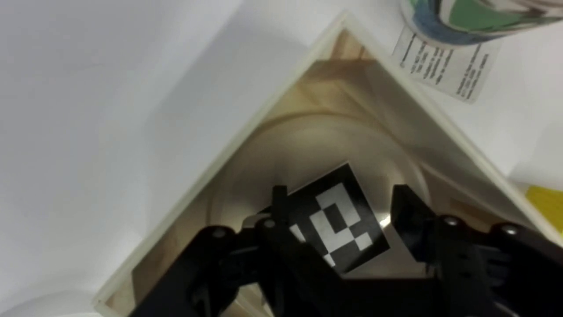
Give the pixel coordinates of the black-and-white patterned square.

(338, 218)

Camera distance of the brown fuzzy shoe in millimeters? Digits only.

Not in frame

